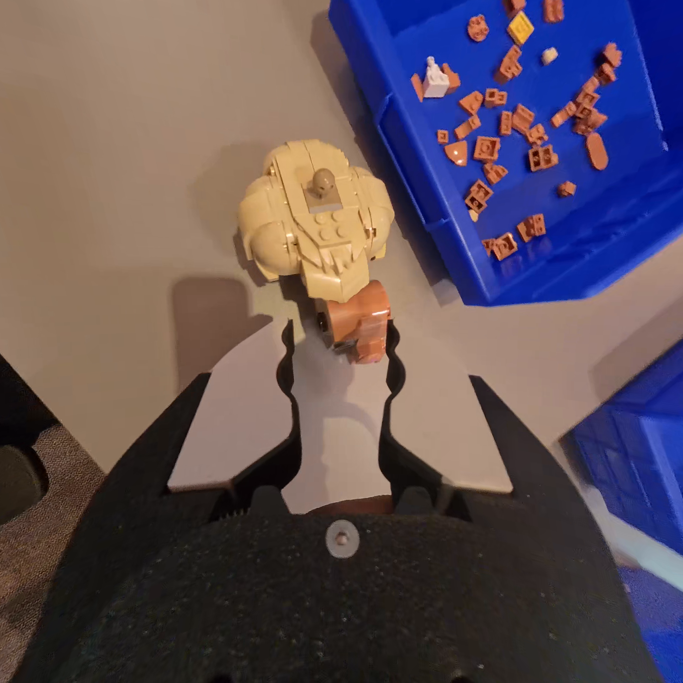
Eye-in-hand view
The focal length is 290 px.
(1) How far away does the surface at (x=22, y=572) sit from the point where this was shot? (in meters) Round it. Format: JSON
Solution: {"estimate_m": 0.91}
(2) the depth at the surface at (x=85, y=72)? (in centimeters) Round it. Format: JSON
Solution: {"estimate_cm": 17}
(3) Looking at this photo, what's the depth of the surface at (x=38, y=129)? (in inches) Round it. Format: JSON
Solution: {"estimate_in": 7}
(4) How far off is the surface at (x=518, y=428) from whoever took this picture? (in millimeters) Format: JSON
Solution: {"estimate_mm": 75}
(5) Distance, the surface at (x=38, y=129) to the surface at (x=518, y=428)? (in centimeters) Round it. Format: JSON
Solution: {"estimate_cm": 28}
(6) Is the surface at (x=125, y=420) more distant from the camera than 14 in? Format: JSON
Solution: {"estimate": false}
